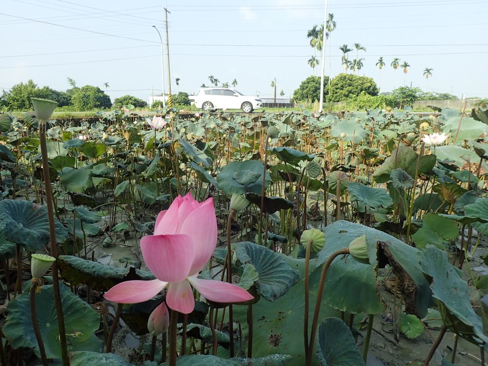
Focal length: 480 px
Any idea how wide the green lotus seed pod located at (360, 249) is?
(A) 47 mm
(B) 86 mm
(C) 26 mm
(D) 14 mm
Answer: A
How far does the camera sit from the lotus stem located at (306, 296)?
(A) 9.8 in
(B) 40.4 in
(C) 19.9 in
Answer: B
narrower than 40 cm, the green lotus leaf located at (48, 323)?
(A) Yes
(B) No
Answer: A
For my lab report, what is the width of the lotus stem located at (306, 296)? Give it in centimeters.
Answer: 0.8 cm
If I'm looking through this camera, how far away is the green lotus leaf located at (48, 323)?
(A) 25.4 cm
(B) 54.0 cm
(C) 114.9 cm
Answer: C
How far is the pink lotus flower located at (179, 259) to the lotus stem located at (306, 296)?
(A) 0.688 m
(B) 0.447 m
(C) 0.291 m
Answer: B
